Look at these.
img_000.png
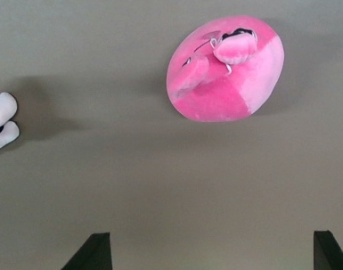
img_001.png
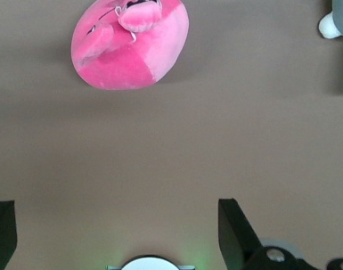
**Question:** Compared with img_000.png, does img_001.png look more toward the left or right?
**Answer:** Right.

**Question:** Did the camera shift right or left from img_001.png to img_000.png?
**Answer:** Left.

